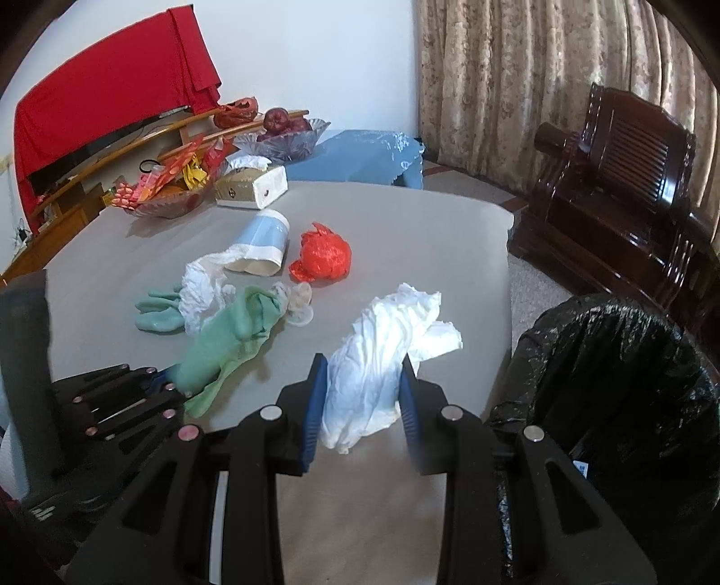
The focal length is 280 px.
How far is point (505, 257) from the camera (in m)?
0.31
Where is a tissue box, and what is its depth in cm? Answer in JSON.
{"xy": [243, 187], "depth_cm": 41.3}
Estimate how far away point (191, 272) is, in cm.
19.2
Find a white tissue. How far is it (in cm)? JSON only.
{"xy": [398, 323], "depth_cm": 12.4}
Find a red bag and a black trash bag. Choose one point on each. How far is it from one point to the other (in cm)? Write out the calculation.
Red bag: pixel (326, 254), depth ~ 26.6 cm
Black trash bag: pixel (573, 378), depth ~ 23.4 cm
Gap in the image plane ~ 30.6 cm
Depth gap = 26.6 - 23.4 = 3.2 cm
Distance = sqrt(gap in the image plane**2 + depth gap**2) = sqrt(30.6**2 + 3.2**2) = 30.8 cm
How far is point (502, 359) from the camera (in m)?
0.20
